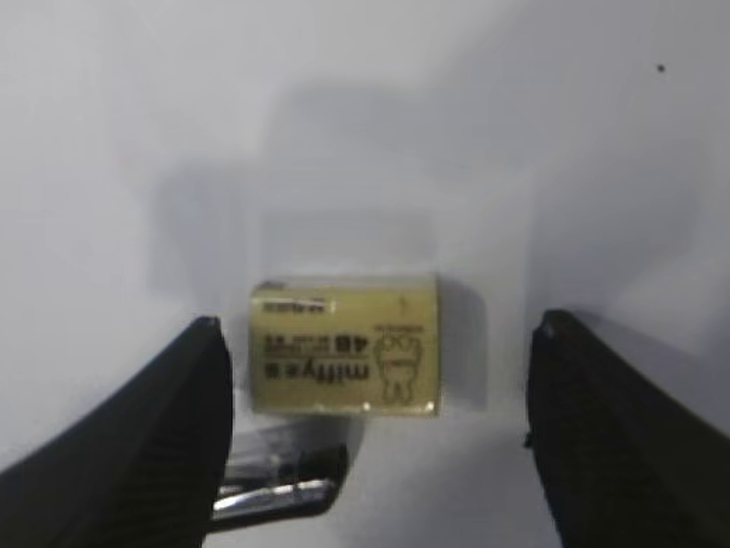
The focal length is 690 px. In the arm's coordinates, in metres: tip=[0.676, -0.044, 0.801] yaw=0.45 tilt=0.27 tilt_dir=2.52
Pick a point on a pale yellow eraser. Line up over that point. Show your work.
Pale yellow eraser: at (342, 346)
Going straight down, the gripper lands at: (378, 334)
Gap right in the image ~ -0.005 m
Gap up in the image ~ 0.000 m
Image right, in the arm's axes = (cos(yaw), sin(yaw)) = (cos(0.45), sin(0.45)) = (0.900, 0.435)
Image up, in the arm's axes = (-sin(yaw), cos(yaw)) = (-0.435, 0.900)
Move = gap right * image right + gap up * image up = -0.005 * (0.900, 0.435) + 0.000 * (-0.435, 0.900) = (-0.005, -0.002) m
Goal = tip + move = (0.676, -0.044) + (-0.005, -0.002) = (0.671, -0.046) m
Distance to move = sqrt((-0.005)**2 + (-0.002)**2) = 0.005 m
Lined up before the move (within 0.02 m)? 0.005 < 0.02, so yes
